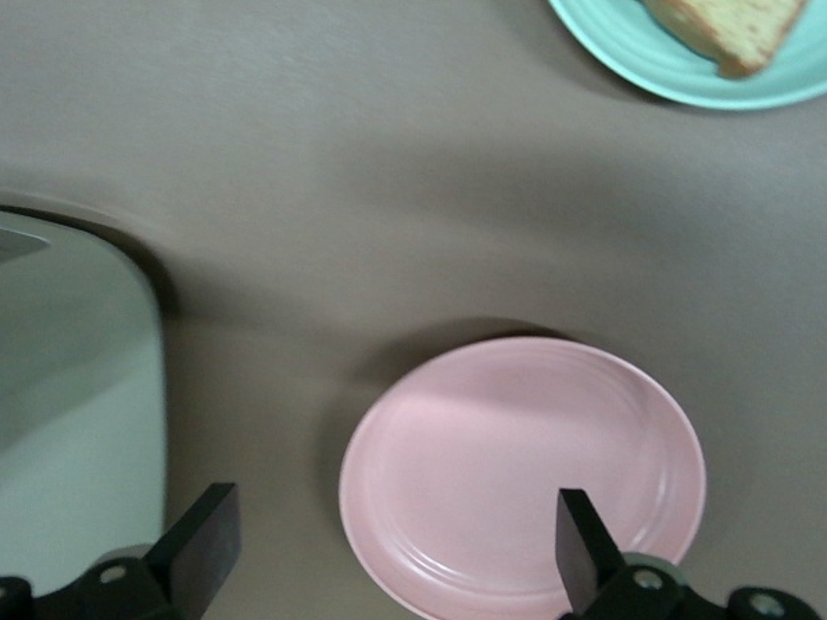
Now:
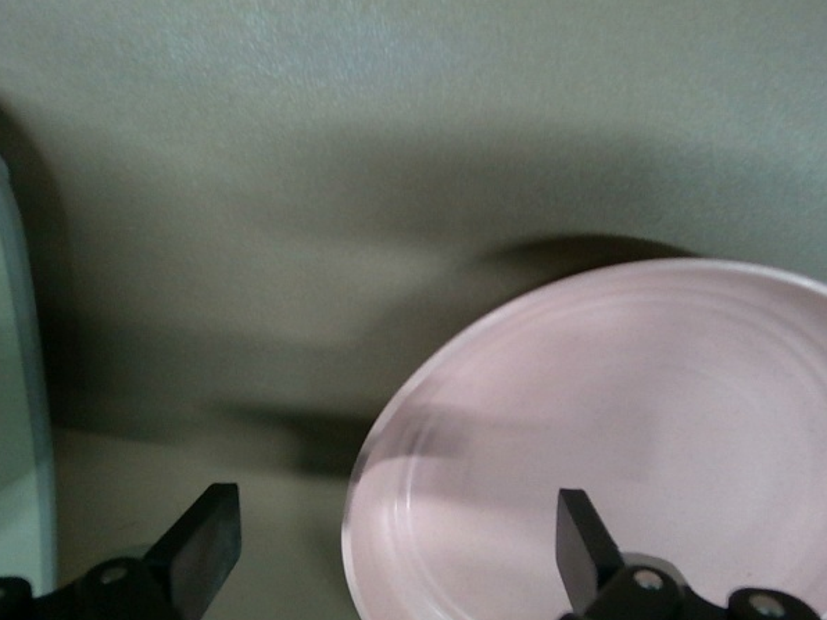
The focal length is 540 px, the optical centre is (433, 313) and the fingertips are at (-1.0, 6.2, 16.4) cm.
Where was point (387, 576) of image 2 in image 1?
[368, 515]
